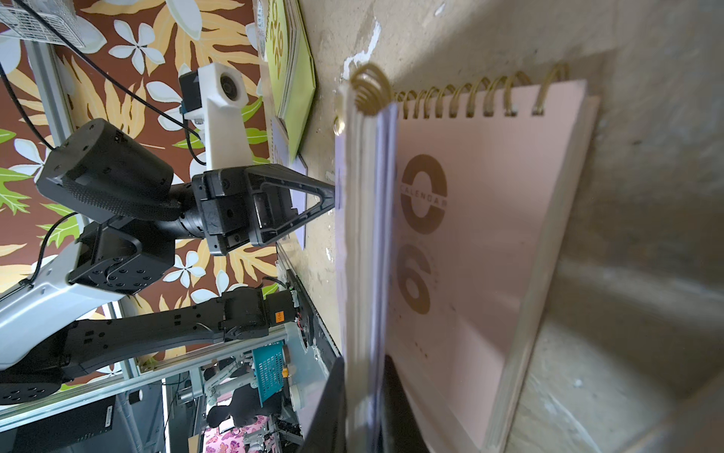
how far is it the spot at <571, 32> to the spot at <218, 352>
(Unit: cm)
93.6 centimetres
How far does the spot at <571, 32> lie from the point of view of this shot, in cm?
7.7 centimetres
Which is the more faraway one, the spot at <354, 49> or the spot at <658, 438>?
the spot at <354, 49>
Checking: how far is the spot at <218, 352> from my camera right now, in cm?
76.1 centimetres
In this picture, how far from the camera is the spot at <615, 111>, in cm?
7.1 centimetres
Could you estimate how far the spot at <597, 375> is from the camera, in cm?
8.4 centimetres
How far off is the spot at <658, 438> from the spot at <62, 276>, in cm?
42.8 centimetres
